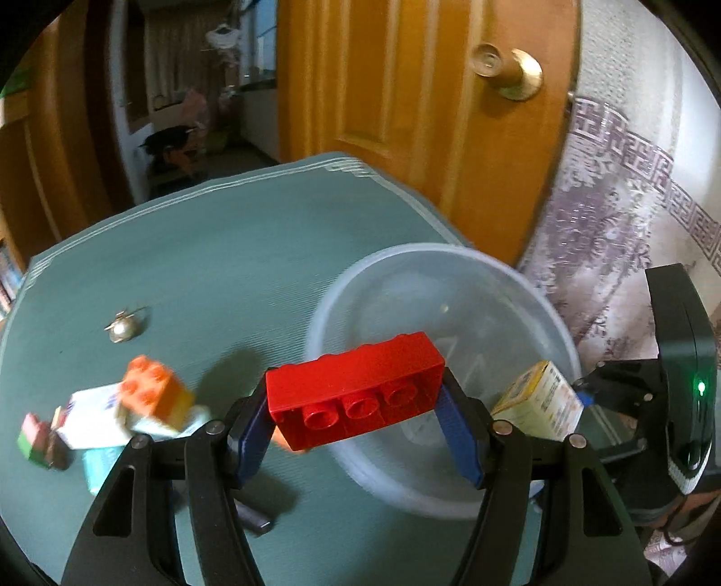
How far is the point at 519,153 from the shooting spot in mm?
262

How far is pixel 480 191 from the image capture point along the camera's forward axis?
0.34 m

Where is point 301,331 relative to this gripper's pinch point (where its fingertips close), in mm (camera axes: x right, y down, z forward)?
(-46, -8, 102)

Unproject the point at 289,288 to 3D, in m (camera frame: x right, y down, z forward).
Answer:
(-0.065, -0.012, 0.265)

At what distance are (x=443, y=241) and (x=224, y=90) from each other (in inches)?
163.44

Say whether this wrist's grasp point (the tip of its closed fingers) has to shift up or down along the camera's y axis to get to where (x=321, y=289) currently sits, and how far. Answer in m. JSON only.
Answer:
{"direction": "up", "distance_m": 0.045}

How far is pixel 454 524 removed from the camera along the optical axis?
0.431ft

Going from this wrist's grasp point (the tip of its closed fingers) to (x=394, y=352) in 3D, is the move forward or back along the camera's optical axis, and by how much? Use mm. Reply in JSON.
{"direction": "back", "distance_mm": 30}

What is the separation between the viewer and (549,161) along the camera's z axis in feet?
0.76

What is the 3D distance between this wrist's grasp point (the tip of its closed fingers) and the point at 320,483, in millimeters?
91

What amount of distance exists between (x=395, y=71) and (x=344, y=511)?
0.57 m

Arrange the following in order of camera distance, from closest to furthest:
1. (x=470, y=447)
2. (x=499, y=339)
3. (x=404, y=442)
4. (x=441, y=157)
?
1. (x=470, y=447)
2. (x=404, y=442)
3. (x=499, y=339)
4. (x=441, y=157)

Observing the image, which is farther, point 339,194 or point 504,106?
point 339,194

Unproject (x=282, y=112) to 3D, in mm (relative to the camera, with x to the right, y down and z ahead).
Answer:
(-264, -671, 800)

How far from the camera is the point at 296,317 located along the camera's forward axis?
0.24m

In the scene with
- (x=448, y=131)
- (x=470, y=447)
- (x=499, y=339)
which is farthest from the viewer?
(x=448, y=131)

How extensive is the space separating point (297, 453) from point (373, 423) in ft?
0.32

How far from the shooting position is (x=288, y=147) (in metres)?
0.84

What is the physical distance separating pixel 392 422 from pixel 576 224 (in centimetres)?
27.5

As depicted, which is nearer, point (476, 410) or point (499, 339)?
point (476, 410)

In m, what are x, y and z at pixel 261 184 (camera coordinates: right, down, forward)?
(-0.161, -0.196, 0.421)

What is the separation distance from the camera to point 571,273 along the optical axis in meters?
0.25

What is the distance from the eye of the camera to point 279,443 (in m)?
0.17

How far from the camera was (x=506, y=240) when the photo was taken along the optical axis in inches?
13.27

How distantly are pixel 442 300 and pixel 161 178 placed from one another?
275.9 cm

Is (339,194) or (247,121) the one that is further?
(247,121)

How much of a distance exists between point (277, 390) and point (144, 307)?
24.4 cm
